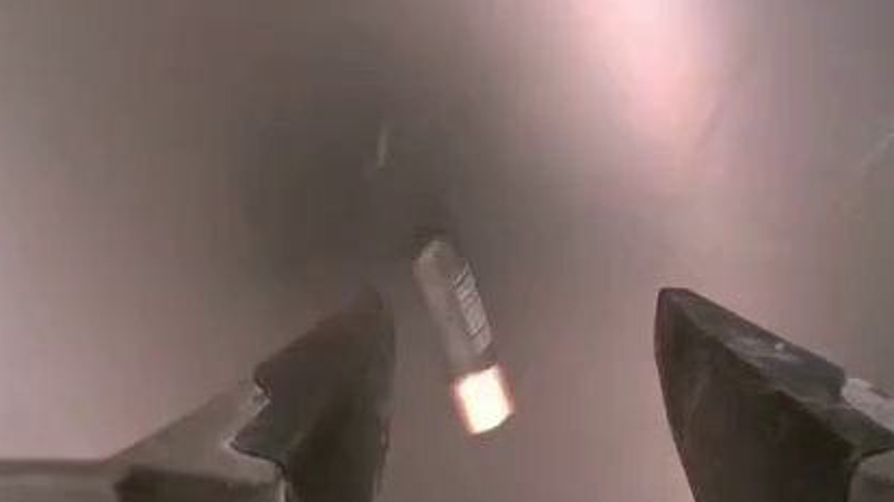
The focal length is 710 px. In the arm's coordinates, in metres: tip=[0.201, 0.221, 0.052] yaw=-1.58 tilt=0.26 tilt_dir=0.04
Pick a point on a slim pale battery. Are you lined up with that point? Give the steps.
Slim pale battery: pixel (442, 273)
Going straight down, the gripper lands at: (501, 256)
Error right in the picture ≈ -0.014 m
Error up in the picture ≈ -0.004 m
Picture right, in the arm's axes = (cos(yaw), sin(yaw)) = (cos(-1.58), sin(-1.58)) = (-0.009, -1.000)
Picture up, in the arm's axes = (-sin(yaw), cos(yaw)) = (1.000, -0.009)
Move = error right × picture right + error up × picture up = -0.014 × (-0.009, -1.000) + (-0.004) × (1.000, -0.009) = (-0.004, 0.014) m
Goal = tip + move = (0.201, 0.221) + (-0.004, 0.014) = (0.197, 0.235) m
Length of the move = √((-0.004)² + 0.014²) = 0.015 m
Lined up (within 0.02 m)? 0.015 < 0.02, so yes
